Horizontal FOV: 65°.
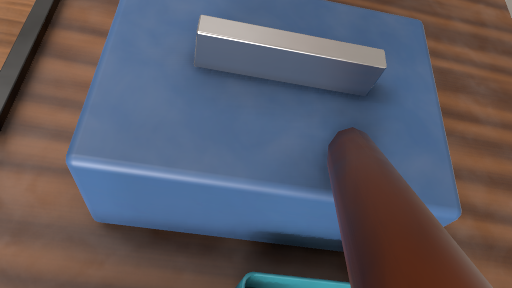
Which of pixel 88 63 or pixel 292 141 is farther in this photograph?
pixel 88 63

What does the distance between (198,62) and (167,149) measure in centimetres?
8.0

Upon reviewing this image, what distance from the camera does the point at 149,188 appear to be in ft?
0.97

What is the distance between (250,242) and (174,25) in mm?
217

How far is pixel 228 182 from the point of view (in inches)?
11.24

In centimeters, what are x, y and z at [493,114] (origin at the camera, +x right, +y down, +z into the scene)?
(32.8, -4.1, 55.1)

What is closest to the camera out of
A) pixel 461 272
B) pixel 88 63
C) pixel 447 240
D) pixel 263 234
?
pixel 461 272

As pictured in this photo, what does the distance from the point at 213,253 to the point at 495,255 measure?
0.31 m

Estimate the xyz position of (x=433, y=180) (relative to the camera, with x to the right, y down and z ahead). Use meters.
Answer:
(0.141, 0.029, 0.318)

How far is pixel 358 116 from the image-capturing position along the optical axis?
335mm

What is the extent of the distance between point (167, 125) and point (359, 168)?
150mm

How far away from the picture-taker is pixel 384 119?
0.34m

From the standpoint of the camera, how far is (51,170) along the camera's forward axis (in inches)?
15.58

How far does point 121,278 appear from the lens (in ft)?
1.18

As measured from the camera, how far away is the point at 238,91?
0.32 meters

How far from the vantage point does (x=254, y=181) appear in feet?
0.94

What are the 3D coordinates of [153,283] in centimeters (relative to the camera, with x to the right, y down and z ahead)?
(-9.3, 12.7, 36.3)

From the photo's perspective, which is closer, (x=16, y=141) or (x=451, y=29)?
(x=16, y=141)

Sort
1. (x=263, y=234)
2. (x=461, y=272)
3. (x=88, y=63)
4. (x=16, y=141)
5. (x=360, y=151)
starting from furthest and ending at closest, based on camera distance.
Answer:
(x=88, y=63) > (x=16, y=141) > (x=263, y=234) > (x=360, y=151) > (x=461, y=272)

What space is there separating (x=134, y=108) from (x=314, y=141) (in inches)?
5.50

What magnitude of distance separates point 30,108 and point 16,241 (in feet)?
0.47

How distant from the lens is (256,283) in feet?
1.17

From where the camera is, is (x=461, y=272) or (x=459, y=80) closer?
(x=461, y=272)
